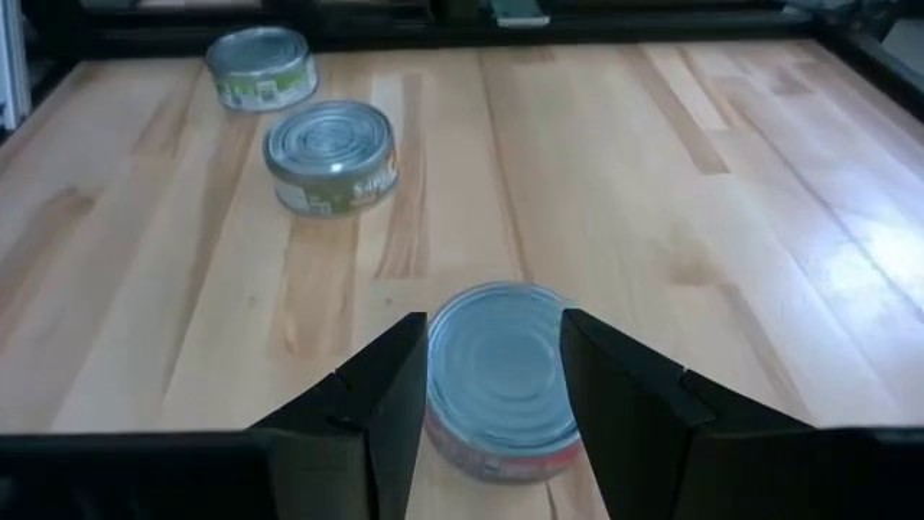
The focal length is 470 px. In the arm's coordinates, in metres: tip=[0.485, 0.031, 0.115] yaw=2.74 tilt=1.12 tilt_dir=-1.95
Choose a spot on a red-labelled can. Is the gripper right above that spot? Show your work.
Red-labelled can: pixel (501, 373)
Spot straight below the gripper: (497, 499)
Error right in the picture ~ 0.003 m
Error up in the picture ~ 0.041 m
Picture right, in the arm's axes = (cos(yaw), sin(yaw)) = (cos(2.74), sin(2.74)) = (-0.920, 0.391)
Picture up, in the arm's axes = (-sin(yaw), cos(yaw)) = (-0.391, -0.920)
Move = error right * picture right + error up * picture up = 0.003 * (-0.920, 0.391) + 0.041 * (-0.391, -0.920) = (-0.019, -0.037) m
Target = tip + move = (0.485, 0.031) + (-0.019, -0.037) = (0.466, -0.006) m
Length of the move = sqrt((-0.019)**2 + (-0.037)**2) = 0.042 m
Lined up (within 0.02 m)? 0.042 >= 0.02, so no
